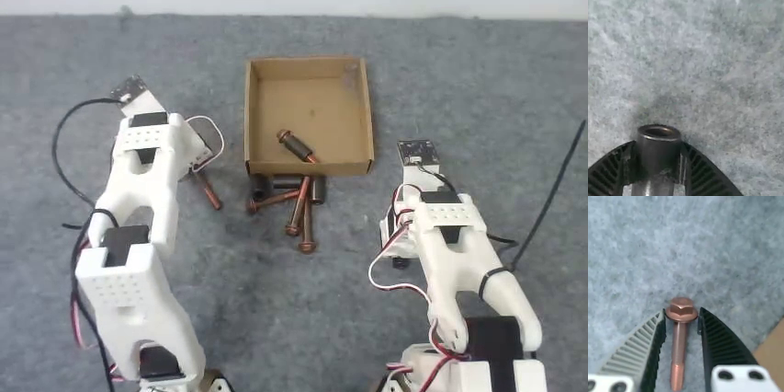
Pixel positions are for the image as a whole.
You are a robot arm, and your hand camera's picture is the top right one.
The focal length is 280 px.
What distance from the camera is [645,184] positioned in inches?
4.32

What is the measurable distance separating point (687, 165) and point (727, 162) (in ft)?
0.081

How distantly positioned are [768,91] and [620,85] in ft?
0.195

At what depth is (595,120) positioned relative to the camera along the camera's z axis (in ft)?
0.378

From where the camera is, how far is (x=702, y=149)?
120 mm

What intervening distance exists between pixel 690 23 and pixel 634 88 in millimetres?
34

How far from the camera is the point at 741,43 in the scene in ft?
0.351

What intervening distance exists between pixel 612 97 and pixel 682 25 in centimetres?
4.0

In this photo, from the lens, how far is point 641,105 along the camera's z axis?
0.373ft

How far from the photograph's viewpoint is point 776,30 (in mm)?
106

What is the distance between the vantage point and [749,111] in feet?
0.378

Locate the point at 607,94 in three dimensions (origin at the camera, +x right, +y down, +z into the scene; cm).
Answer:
(-3.2, -0.2, 11.2)

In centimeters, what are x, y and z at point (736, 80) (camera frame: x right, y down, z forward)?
(2.0, -0.7, 11.1)

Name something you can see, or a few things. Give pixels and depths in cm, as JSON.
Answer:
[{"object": "dark sleeve", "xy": [655, 170], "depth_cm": 10.8}]

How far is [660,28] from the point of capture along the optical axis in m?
0.105
